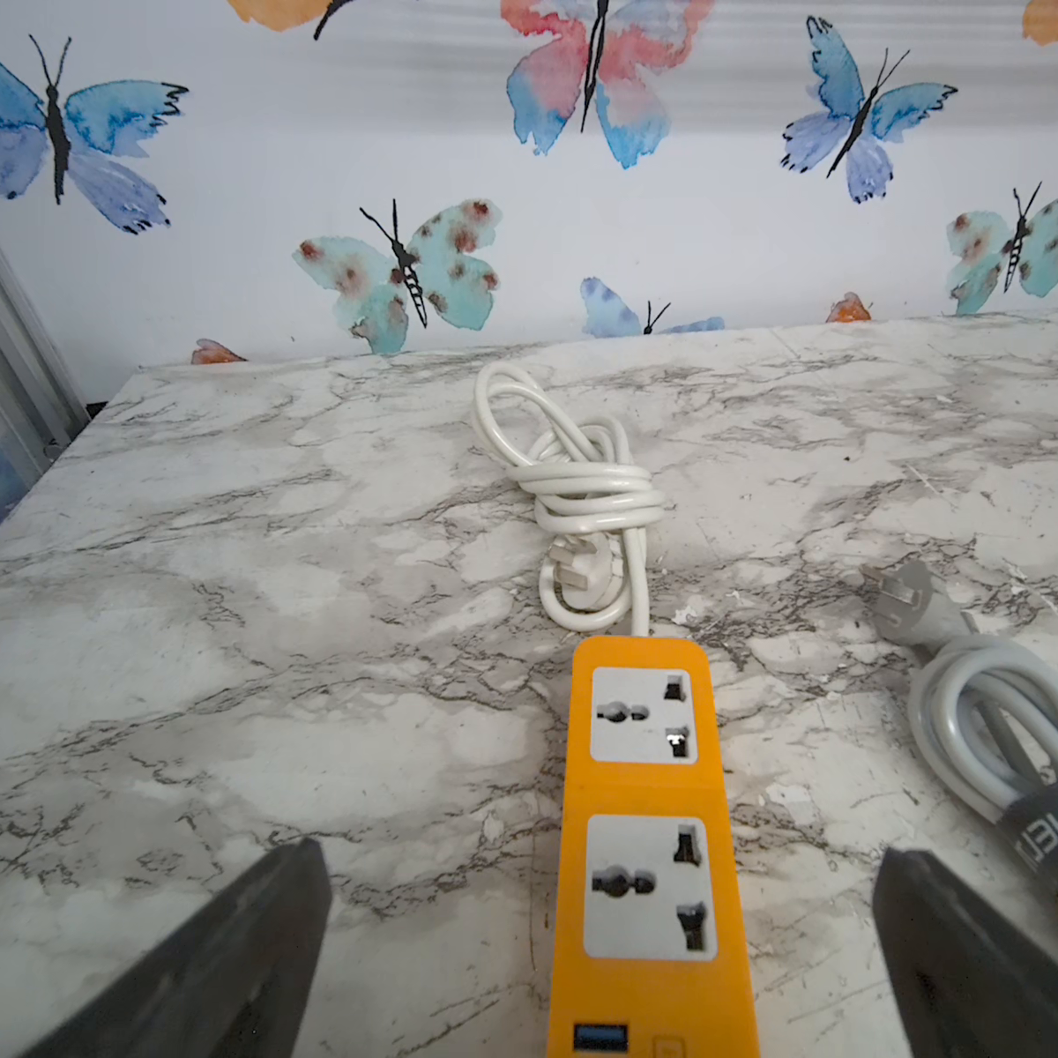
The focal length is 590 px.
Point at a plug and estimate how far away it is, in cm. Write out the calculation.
Position in the image: (916, 614)
Edges: (879, 631), (937, 584)
Span in pixels = √((937 - 879)² + (631 - 584)²) = 75 px
Actual span ≈ 3.0 cm
Depth = focal length · actual span / span in pixels = 590 · 3.0 / 75 = 23.6 cm
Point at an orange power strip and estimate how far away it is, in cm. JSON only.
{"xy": [651, 945], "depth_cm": 15.0}
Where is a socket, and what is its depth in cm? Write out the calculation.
Position in the image: (645, 853)
Edges: (587, 886), (713, 889)
Span in pixels = √((713 - 587)² + (889 - 886)²) = 126 px
Actual span ≈ 3.4 cm
Depth = focal length · actual span / span in pixels = 590 · 3.4 / 126 = 15.9 cm
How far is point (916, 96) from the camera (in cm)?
45.7
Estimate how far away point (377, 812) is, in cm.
20.5
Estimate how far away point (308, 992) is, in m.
0.099
